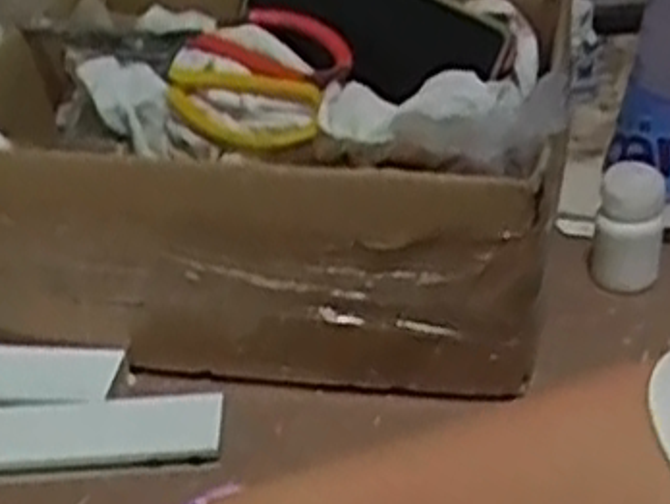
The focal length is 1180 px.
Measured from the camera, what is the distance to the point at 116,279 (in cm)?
60.5

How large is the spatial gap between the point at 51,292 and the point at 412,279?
0.193 metres

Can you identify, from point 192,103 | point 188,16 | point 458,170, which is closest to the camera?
point 458,170

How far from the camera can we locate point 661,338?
0.635m

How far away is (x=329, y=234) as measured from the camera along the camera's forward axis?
567 mm

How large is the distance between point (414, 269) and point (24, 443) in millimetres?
210

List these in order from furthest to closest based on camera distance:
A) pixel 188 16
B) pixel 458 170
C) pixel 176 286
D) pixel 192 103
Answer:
1. pixel 188 16
2. pixel 192 103
3. pixel 176 286
4. pixel 458 170

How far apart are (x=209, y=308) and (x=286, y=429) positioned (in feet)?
0.242

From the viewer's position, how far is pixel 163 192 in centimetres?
56.7

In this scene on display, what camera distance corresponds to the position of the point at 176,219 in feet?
1.887

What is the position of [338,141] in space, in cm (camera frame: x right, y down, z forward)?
(0.2, -6.0, 65.0)

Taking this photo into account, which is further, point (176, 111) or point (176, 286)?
point (176, 111)

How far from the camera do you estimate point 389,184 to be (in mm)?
542

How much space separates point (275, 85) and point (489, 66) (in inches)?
5.05

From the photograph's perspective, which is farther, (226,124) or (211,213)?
(226,124)

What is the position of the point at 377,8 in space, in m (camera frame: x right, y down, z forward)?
(0.026, -0.148, 0.734)

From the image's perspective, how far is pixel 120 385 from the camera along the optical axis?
626mm

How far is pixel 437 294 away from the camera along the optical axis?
1.852 ft

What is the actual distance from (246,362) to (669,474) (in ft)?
1.153

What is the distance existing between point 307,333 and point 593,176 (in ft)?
1.077

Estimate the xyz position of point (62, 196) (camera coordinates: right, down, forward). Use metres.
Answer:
(-0.132, -0.027, 0.580)

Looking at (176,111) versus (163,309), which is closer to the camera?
(163,309)

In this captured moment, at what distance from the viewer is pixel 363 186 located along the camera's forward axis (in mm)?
545
